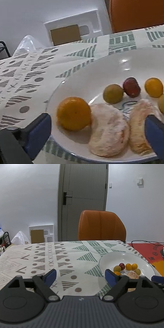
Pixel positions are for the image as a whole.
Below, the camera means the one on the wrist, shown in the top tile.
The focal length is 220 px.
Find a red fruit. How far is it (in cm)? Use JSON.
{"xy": [131, 87], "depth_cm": 27.7}
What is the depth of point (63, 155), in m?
0.231
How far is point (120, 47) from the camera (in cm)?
43.3
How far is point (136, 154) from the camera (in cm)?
19.7
